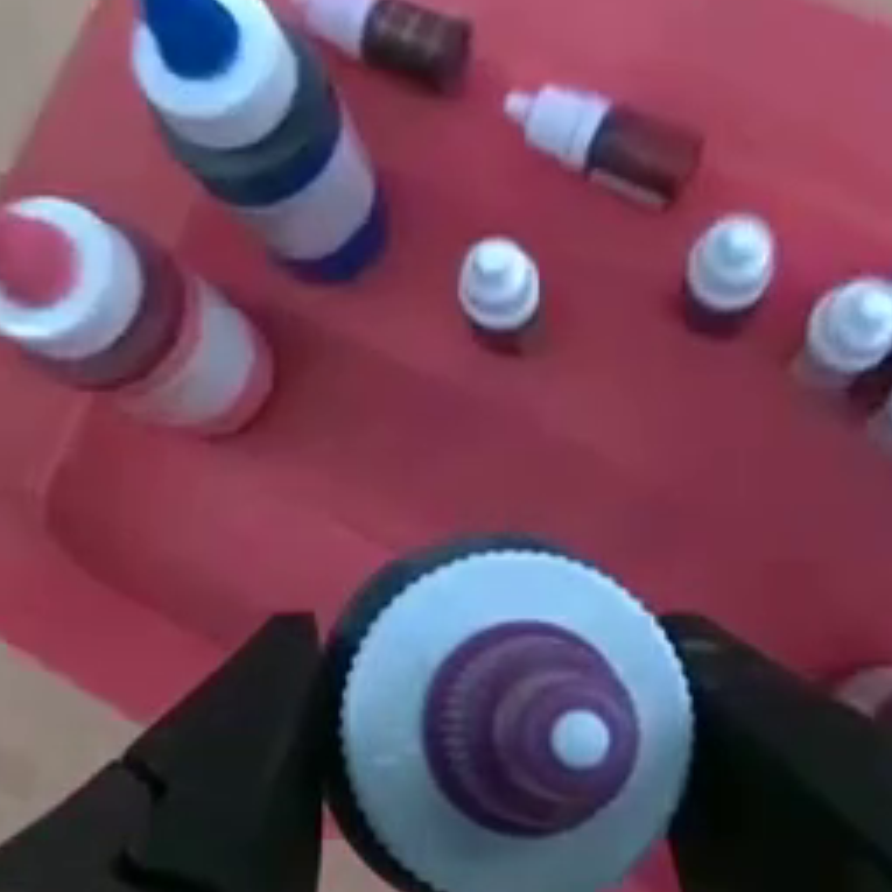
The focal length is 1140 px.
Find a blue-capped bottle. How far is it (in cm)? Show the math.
Position in the image: (236, 82)
Edge pixels: (193, 171), (312, 52)
Span in the image = sqrt((312 - 193)^2 + (171 - 52)^2) = 168 px
Actual span ≈ 3.2 cm
Depth = focal length * actual span / span in the image = 1140 * 3.2 / 168 = 21.7 cm
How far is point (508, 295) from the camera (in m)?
0.246
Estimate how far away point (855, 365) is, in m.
0.239
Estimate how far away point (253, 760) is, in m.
0.075
